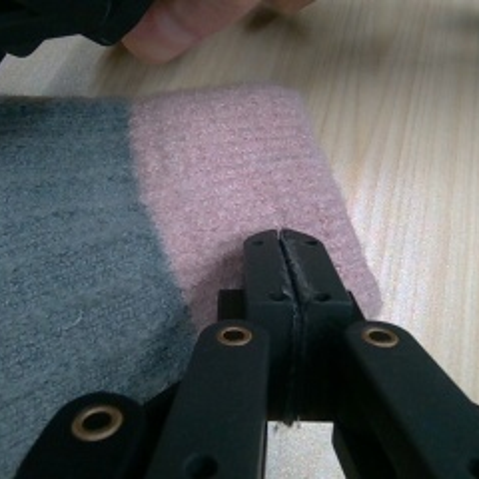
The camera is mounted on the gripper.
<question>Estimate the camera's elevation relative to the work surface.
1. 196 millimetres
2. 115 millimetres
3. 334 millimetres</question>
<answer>2. 115 millimetres</answer>
